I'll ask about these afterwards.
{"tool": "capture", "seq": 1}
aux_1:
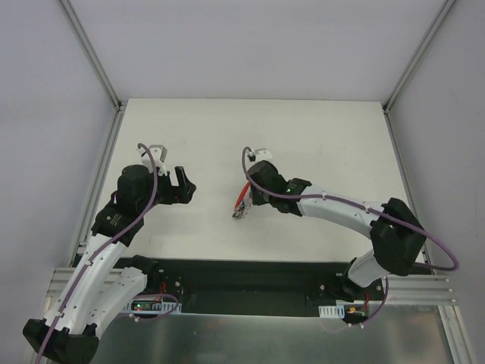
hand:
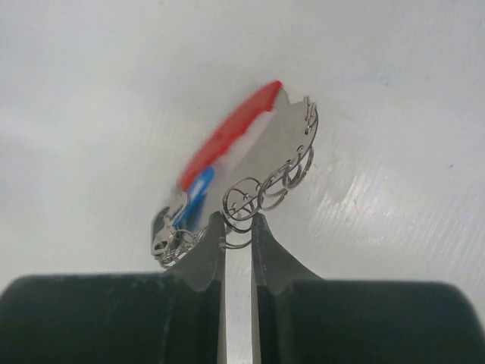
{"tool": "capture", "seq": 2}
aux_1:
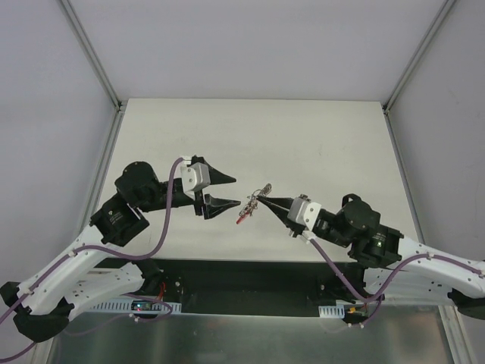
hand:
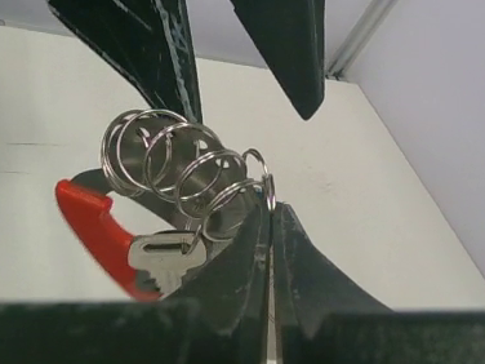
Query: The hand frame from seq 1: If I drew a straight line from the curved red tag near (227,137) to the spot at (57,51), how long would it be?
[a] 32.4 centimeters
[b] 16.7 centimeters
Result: b
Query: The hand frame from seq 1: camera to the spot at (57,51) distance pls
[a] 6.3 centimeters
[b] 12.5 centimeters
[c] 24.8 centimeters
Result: c
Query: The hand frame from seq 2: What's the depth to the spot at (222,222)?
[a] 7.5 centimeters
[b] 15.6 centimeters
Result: b
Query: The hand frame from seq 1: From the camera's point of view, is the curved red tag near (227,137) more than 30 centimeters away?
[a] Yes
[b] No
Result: b
